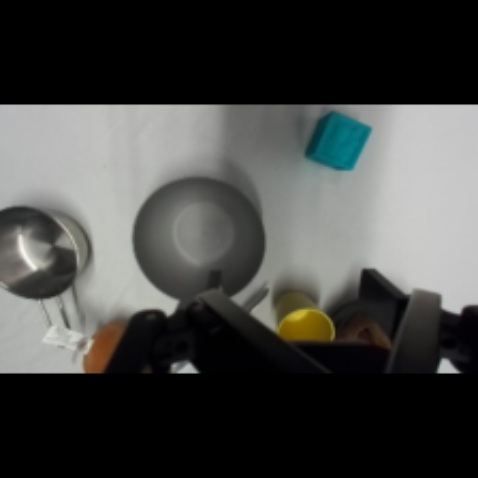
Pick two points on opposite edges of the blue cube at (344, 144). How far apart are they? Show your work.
Actual size: about 6.1 cm
Edge pixels: (316, 133), (361, 151)
Apparent size = sqrt((361 - 316)^2 + (151 - 133)^2) = 48 px
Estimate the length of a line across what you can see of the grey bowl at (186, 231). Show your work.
Actual size: about 17.3 cm
Edge pixels: (135, 239), (265, 239)
Apparent size = 265 - 135 = 130 px
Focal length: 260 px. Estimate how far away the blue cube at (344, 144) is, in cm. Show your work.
Distance = focal length * actual size / apparent size = 260 * 6.1 / 48 = 33.0 cm
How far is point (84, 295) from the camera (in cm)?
41.7
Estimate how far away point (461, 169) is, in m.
0.38
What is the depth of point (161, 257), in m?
0.38
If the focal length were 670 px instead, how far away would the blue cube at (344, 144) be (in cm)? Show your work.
Distance = focal length * actual size / apparent size = 670 * 6.1 / 48 = 85.1 cm
